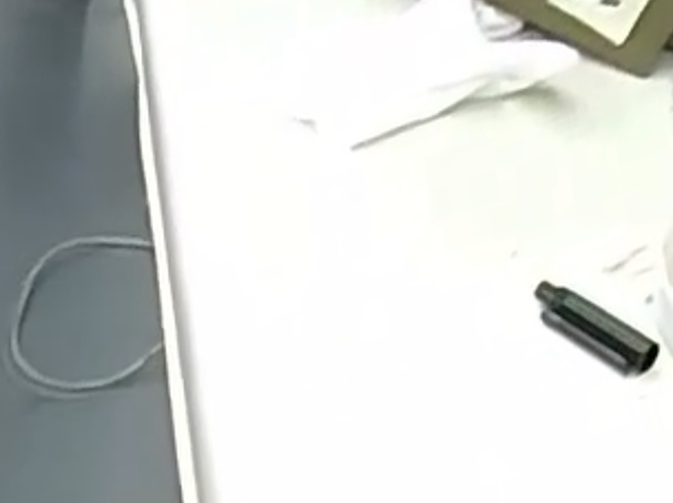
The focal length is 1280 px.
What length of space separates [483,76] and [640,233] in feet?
0.387

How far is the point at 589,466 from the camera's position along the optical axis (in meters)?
0.432

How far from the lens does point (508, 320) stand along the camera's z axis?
0.457m

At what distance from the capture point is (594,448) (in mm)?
431

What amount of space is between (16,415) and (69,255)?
0.246m

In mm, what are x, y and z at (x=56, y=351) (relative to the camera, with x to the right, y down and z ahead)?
(-366, 131, 1706)

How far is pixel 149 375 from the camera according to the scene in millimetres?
1492

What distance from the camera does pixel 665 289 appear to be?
45.0 cm

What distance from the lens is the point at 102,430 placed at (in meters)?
1.527

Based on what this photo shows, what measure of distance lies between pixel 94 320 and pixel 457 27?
119.5cm

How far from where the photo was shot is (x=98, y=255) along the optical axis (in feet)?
5.562

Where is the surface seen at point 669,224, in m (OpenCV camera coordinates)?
(0.122, -0.010, 0.466)

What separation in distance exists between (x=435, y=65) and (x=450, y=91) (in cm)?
1.5

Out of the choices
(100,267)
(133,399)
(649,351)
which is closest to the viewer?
(649,351)

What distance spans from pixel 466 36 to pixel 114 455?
1060mm

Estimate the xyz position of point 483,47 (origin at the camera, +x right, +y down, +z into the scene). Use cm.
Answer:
(6.4, -8.8, 55.5)

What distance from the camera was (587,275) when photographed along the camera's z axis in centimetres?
45.9

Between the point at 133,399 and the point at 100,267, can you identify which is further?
the point at 100,267

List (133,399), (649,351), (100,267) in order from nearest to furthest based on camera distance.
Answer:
(649,351) < (133,399) < (100,267)

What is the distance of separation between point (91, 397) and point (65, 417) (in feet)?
0.149

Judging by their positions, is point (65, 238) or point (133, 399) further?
point (65, 238)

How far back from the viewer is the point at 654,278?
0.455 m

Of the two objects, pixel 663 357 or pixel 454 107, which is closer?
pixel 663 357
